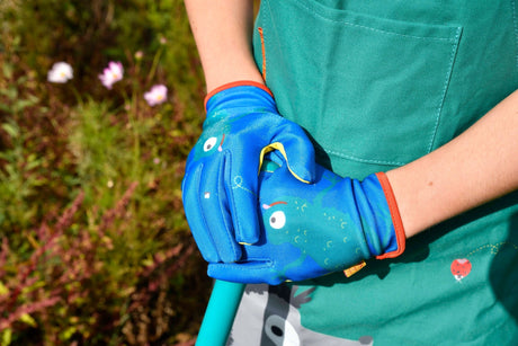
Query: will need to grip the blue gardening glove at (316, 228), how wide is it
Result: About 9.1 cm
Query: what length is the glove cuff at (394, 218)
Result: About 6.5 cm
Query: Tell me the distance from the viewpoint to the blue gardening glove at (316, 228).
Result: About 49.2 cm
Query: The blue gardening glove at (316, 228) to the glove cuff at (394, 218), how far?
Result: About 6.0 cm
